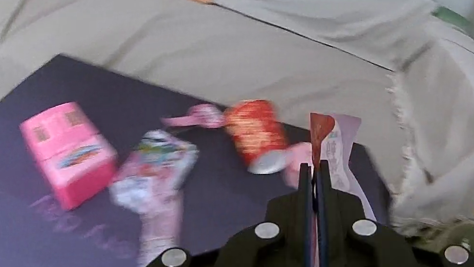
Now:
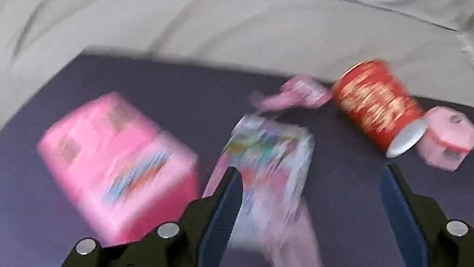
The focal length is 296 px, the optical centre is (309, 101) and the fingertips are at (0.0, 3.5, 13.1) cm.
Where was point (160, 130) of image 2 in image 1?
[97, 132]
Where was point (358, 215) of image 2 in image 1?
[214, 208]
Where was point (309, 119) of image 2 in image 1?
[204, 137]
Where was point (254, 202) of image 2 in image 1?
[145, 185]
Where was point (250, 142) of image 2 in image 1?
[154, 146]
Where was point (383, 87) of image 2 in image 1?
[258, 122]
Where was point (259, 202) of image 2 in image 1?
[148, 186]
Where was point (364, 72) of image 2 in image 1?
[247, 109]
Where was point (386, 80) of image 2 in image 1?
[263, 117]
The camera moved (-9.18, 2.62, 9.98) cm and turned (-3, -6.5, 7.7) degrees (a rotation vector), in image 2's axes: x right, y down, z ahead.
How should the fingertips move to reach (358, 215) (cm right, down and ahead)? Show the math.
Same point in image 1: (214, 208)
Lens distortion: too large to triangulate
Estimated depth ≈ 21.1 cm
Right of the camera ≈ 3.7 cm
Down from the camera ≈ 8.7 cm
From the fingertips = (right, down, depth) − fingertips = (3.7, 8.7, 21.1) − (0.0, 3.5, 13.1) = (3.7, 5.2, 8.0) cm
Between the fingers? no
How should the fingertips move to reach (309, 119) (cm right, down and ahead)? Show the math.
Same point in image 1: (204, 137)
Lens distortion: too large to triangulate
Estimated depth ≈ 29.7 cm
Right of the camera = (x − centre x) × depth ÷ focal length = (309 − 309) × 29.7 ÷ 296 = 0.0 cm
Down from the camera = (y − centre y) × depth ÷ focal length = (119 − 101) × 29.7 ÷ 296 = 1.8 cm
From the fingertips = (right, down, depth) − fingertips = (0.0, 1.8, 29.7) − (0.0, 3.5, 13.1) = (0.0, -1.7, 16.6) cm
Between the fingers? no
